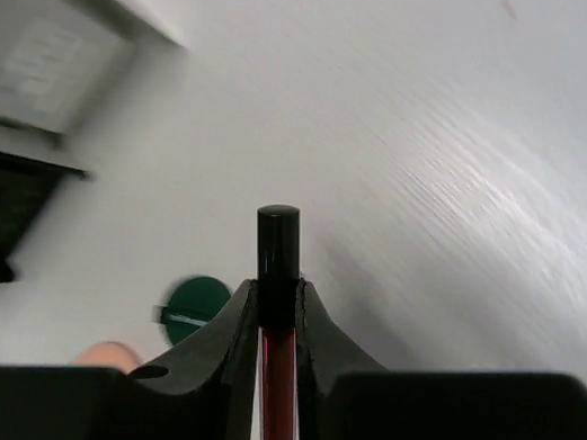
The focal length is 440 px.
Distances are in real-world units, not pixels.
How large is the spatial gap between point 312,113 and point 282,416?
0.550 feet

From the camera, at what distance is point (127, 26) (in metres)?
0.27

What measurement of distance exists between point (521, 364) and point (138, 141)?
0.27m

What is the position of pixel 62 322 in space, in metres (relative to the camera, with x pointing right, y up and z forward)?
(-0.168, -0.075, 0.318)

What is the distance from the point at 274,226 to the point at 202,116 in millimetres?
175

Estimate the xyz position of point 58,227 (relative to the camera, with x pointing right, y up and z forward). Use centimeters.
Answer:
(-17.7, -0.6, 33.1)

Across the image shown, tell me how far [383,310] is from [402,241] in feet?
0.12

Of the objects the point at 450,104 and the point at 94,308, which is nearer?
the point at 450,104

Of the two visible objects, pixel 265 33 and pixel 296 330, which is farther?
pixel 265 33

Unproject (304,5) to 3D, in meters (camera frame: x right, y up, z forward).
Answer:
(0.007, 0.127, 0.265)

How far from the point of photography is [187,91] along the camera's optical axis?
0.29m

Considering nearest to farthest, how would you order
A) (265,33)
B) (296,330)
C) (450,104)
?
(296,330), (450,104), (265,33)

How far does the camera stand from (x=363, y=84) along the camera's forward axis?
244 mm

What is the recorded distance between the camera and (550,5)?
0.687ft

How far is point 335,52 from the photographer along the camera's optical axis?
0.25 m

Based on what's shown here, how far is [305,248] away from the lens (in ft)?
0.81

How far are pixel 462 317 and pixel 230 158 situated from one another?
16.1 cm

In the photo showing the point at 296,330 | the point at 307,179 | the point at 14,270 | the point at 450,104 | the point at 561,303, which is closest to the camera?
the point at 296,330

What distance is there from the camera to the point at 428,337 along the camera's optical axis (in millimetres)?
214

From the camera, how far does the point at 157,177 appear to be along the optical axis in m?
0.30

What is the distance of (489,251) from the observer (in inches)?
8.17

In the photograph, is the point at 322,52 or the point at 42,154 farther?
the point at 42,154
